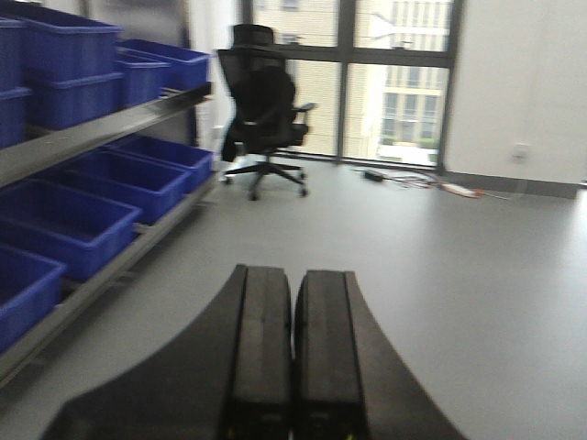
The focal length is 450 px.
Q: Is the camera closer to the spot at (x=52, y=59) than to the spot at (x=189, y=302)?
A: yes
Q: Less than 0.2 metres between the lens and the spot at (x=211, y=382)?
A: yes
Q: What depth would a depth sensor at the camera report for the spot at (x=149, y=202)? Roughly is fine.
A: 2.1 metres
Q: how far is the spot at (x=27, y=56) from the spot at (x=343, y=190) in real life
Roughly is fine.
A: 2.2 metres
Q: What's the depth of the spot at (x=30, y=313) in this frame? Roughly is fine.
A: 1.4 metres
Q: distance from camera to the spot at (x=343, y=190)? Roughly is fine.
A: 3.2 metres
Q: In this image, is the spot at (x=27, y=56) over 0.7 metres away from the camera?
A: yes
